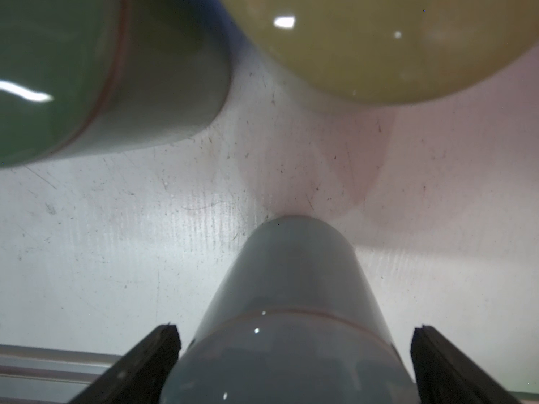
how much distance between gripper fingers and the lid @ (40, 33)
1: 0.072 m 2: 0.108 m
2
